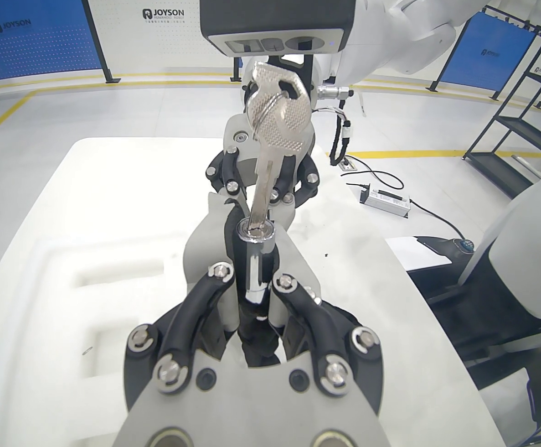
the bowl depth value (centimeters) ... bowl not found
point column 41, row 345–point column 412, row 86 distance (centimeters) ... 440.8
